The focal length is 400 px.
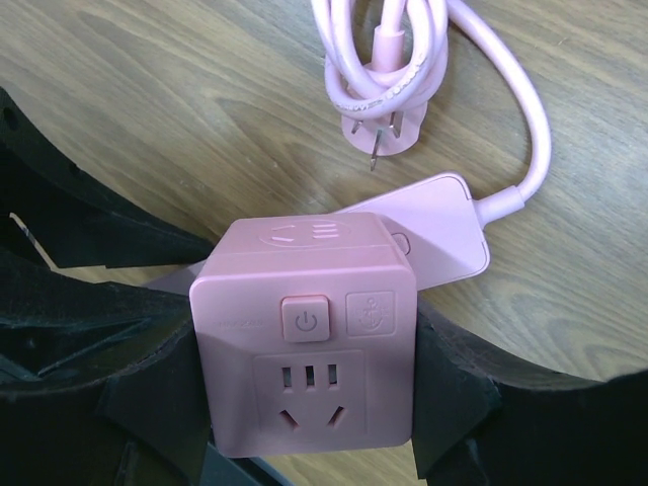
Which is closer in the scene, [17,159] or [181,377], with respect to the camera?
[181,377]

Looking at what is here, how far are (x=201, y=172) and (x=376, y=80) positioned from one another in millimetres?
118

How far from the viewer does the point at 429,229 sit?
0.536 feet

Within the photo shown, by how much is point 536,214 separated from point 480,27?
80mm

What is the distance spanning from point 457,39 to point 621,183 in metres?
0.088

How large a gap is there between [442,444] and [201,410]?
6.8cm

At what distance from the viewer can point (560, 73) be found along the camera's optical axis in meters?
0.155

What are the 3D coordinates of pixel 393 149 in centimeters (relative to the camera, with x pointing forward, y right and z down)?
(17.3, 2.9, -4.2)

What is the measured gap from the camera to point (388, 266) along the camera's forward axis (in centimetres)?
10.3

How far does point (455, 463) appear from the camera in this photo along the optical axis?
0.262 feet

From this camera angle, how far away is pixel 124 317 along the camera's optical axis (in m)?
0.156

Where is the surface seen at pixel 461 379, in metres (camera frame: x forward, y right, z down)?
(0.075, 0.025, 0.025)

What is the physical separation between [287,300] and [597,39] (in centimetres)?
15.2

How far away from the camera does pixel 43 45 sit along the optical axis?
0.774ft

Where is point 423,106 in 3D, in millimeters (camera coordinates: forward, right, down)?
(169, 41, -59)

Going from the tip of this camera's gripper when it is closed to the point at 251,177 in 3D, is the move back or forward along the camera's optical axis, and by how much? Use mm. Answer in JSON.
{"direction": "forward", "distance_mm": 63}

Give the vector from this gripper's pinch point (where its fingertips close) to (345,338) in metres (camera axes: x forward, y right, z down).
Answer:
(-0.043, 0.010, 0.005)

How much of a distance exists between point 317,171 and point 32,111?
0.643ft

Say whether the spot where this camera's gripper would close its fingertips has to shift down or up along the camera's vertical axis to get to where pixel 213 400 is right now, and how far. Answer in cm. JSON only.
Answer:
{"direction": "down", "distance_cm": 2.3}

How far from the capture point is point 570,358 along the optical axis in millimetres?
182

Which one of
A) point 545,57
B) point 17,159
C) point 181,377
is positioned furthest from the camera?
point 545,57

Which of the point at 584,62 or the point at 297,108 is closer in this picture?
the point at 584,62

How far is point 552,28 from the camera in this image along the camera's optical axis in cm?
15.3

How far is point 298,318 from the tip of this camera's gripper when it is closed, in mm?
47

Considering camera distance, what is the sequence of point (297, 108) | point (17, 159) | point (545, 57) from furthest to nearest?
point (297, 108) > point (545, 57) > point (17, 159)

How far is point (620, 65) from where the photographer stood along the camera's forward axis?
0.487 feet

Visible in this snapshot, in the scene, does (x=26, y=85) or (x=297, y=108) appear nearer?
(x=297, y=108)
